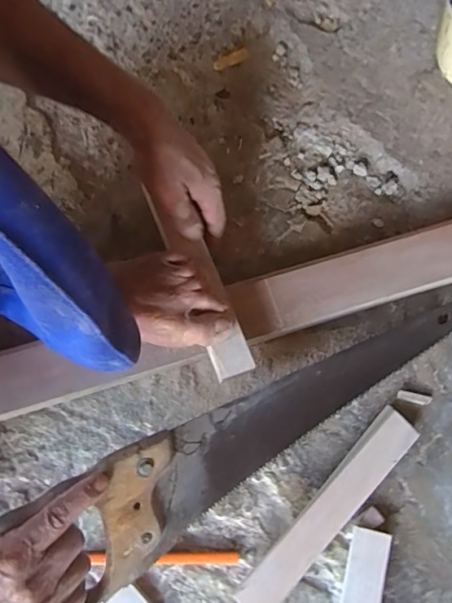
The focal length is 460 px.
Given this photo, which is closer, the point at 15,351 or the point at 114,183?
the point at 15,351

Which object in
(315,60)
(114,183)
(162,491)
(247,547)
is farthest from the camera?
(315,60)

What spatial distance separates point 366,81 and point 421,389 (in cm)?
41.0

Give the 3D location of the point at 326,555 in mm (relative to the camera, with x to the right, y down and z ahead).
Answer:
(101, 258, 444)

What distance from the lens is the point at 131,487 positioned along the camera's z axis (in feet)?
1.251

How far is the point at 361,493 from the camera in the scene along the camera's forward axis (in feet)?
1.489

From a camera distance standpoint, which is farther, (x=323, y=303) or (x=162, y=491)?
(x=323, y=303)

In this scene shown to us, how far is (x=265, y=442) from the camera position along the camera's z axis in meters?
0.451

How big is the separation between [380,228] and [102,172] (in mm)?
351

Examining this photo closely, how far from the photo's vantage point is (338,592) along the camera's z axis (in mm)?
431

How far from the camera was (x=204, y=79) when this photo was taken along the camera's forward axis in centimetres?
64.7

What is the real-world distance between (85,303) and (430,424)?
394 mm

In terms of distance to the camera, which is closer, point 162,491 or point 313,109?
point 162,491

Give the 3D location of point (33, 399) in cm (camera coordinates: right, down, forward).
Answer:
(-19.7, 10.2, 45.8)

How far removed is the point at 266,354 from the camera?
1.692 ft

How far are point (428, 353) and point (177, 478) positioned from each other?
315 mm

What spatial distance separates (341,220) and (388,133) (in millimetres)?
140

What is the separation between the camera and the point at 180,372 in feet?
1.662

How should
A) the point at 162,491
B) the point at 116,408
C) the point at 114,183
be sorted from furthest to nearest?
the point at 114,183, the point at 116,408, the point at 162,491

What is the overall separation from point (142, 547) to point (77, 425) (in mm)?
155

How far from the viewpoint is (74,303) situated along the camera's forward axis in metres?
0.295

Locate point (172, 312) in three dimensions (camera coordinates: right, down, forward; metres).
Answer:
(-0.052, 0.013, 0.448)

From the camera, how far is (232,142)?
62.0 cm
